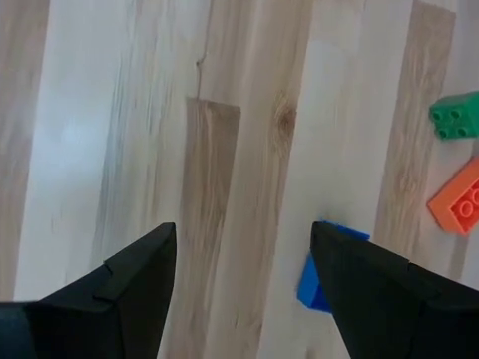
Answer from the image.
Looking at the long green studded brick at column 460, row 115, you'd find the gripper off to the left in this shot.
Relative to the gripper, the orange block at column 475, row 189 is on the right.
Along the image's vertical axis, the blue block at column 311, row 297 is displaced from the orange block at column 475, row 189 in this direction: down.
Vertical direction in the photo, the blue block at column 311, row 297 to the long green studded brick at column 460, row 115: up.
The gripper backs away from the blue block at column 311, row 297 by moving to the left.
